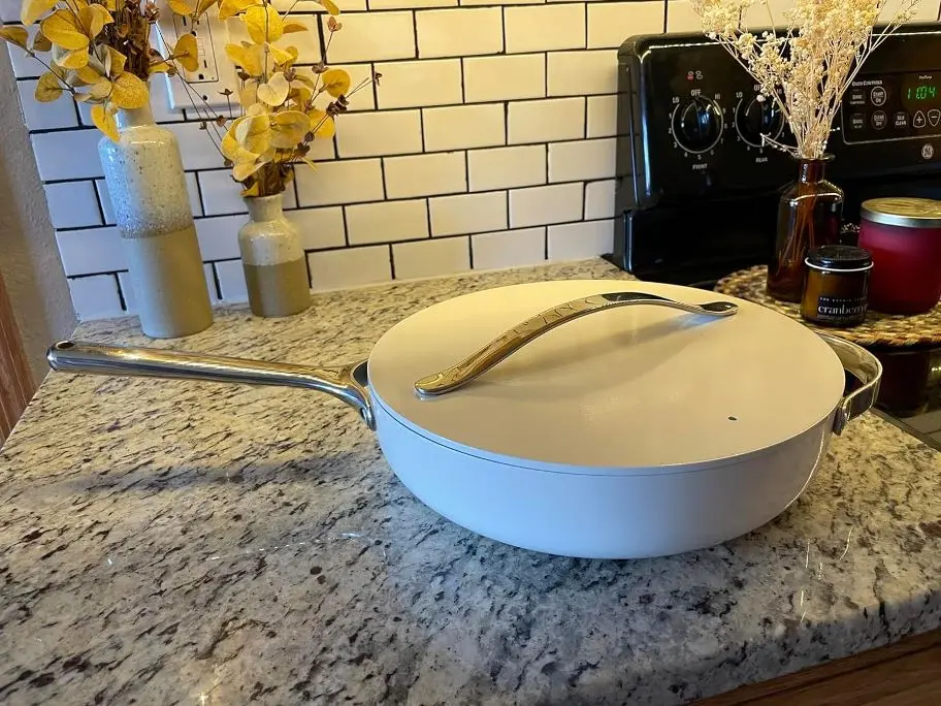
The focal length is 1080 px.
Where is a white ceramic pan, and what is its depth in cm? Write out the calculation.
Location: (581, 411)
Edges: (55, 367), (860, 411)
Span in the image = √((860 − 55)² + (411 − 367)²) = 806 px
Physical span ≈ 52.6 cm
Depth = focal length × physical span ÷ span in the image = 1080 × 52.6 ÷ 806 = 70.5 cm
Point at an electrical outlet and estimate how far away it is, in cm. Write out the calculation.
Location: (208, 63)
Edges: (188, 18), (209, 105)
Span in the image = √((209 − 188)² + (105 − 18)²) = 89 px
Physical span ≈ 9.1 cm
Depth = focal length × physical span ÷ span in the image = 1080 × 9.1 ÷ 89 = 110.4 cm
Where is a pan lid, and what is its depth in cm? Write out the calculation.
Location: (609, 379)
Edges: (369, 375), (840, 383)
Span in the image = √((840 − 369)² + (383 − 375)²) = 471 px
Physical span ≈ 31.7 cm
Depth = focal length × physical span ÷ span in the image = 1080 × 31.7 ÷ 471 = 72.7 cm
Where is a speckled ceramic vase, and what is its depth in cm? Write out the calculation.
Location: (156, 225)
Edges: (129, 111), (181, 334)
Span in the image = √((181 − 129)² + (334 − 111)²) = 229 px
Physical span ≈ 21.8 cm
Depth = focal length × physical span ÷ span in the image = 1080 × 21.8 ÷ 229 = 102.8 cm
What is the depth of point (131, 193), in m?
1.01
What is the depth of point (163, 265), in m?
1.04
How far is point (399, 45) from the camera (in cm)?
112.7
